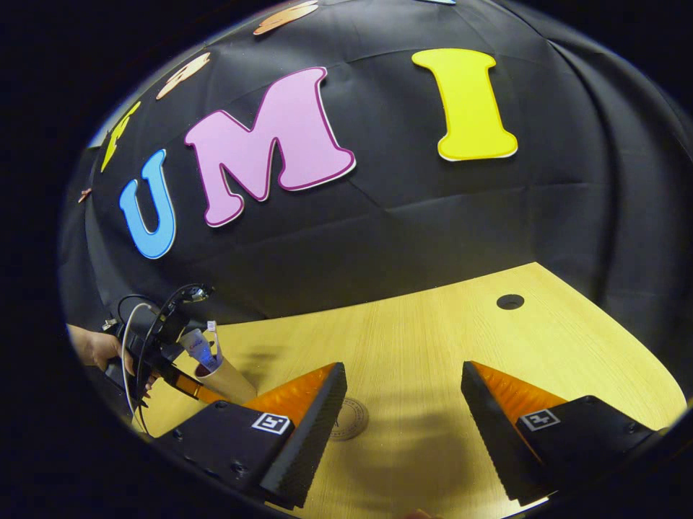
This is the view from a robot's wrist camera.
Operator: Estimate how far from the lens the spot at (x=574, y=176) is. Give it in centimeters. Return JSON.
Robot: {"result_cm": 28.7}
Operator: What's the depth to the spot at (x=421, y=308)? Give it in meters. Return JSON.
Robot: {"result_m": 0.437}
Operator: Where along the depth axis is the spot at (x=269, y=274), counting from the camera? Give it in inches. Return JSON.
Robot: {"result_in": 21.3}
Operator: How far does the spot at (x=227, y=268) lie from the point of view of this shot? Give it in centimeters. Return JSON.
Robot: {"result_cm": 55.0}
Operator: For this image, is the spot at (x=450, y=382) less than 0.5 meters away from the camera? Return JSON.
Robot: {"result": true}
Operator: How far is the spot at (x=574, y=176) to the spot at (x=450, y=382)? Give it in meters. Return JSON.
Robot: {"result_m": 0.544}
